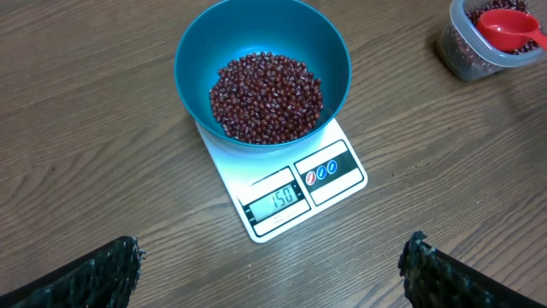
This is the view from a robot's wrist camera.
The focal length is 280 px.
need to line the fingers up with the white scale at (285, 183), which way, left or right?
Right.
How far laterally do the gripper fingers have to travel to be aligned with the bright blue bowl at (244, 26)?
Left 3.5 cm.
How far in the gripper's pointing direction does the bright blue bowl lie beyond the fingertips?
27.5 cm.
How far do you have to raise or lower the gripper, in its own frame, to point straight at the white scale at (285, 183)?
Down 9.8 cm.
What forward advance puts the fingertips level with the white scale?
20.1 cm.
